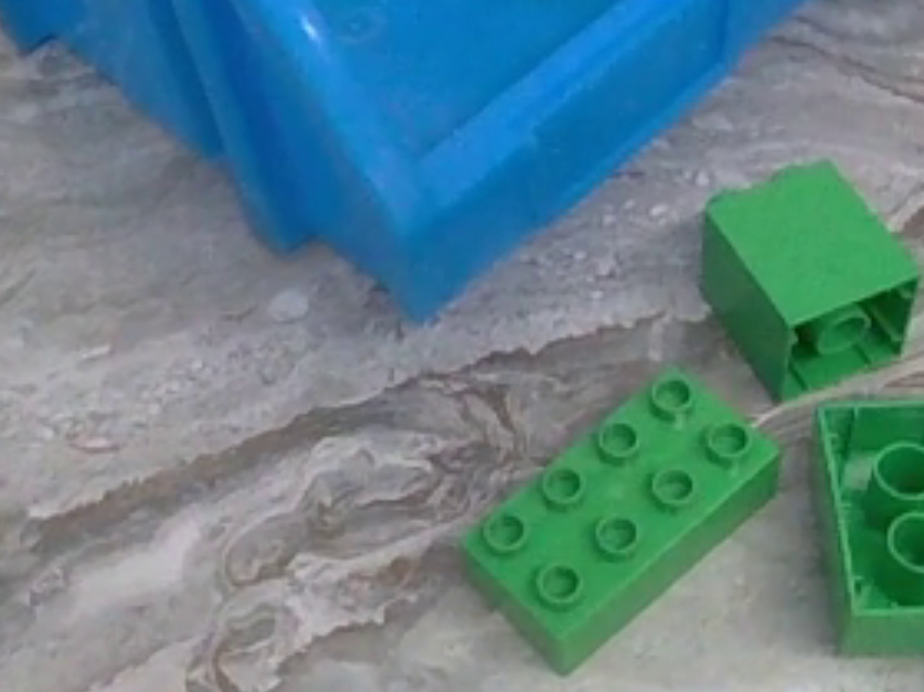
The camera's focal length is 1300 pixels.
Is the 0.051 meters opening of the gripper wide enough for the small green brick at pixel [673, 471]?
Answer: yes
Say right or left: which way should the small green brick at pixel [673, 471] move to be centred horizontally in this photo?
Answer: left
